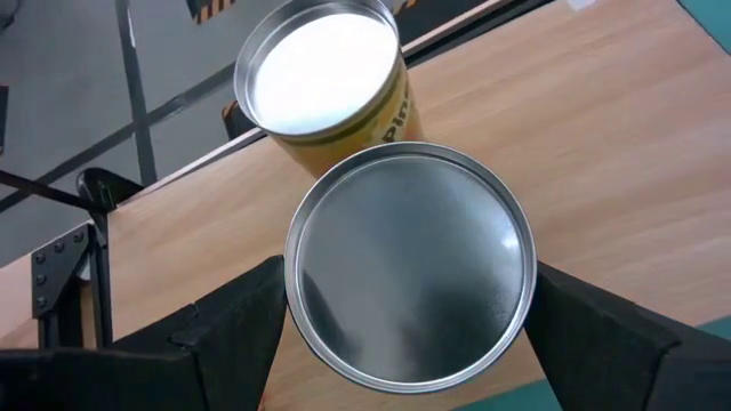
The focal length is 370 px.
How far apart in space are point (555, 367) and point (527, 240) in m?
0.030

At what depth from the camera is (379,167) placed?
10.7 cm

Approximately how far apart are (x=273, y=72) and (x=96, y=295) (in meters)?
0.258

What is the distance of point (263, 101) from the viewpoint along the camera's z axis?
145 mm

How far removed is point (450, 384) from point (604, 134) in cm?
17.8

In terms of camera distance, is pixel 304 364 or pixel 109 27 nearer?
pixel 304 364

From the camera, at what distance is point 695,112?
19.0cm

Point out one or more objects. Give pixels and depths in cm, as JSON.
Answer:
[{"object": "yellow pineapple can", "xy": [320, 79], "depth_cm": 14.1}, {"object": "shelf", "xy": [640, 136], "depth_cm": 19.4}, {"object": "silver-topped can", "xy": [408, 263], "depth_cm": 9.8}]

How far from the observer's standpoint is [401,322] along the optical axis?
0.093 m

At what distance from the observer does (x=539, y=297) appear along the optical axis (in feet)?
0.299

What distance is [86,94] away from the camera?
1.765 meters

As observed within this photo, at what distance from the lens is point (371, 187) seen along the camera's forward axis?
107mm

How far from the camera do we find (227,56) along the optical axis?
156.9 cm

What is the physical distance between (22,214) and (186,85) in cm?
94.2

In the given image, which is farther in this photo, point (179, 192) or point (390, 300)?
point (179, 192)

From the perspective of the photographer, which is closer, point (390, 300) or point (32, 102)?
point (390, 300)

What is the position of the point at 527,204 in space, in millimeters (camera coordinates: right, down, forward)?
(86, -2, 200)

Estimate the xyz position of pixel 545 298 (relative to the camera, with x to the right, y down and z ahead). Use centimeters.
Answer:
(4.3, 2.2, 8.9)
